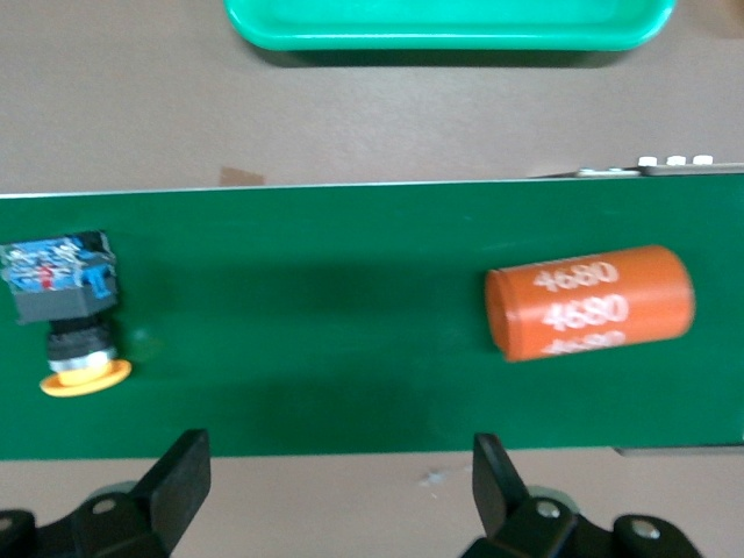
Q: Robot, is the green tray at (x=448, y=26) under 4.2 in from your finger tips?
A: No.
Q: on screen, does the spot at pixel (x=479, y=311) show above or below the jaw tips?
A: Above.
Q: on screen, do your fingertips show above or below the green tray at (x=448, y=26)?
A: Below.
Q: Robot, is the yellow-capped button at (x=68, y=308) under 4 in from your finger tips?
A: No.
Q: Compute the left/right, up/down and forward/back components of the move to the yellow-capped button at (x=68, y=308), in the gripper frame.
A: Left by 5.4 in, up by 1.6 in, forward by 2.2 in.
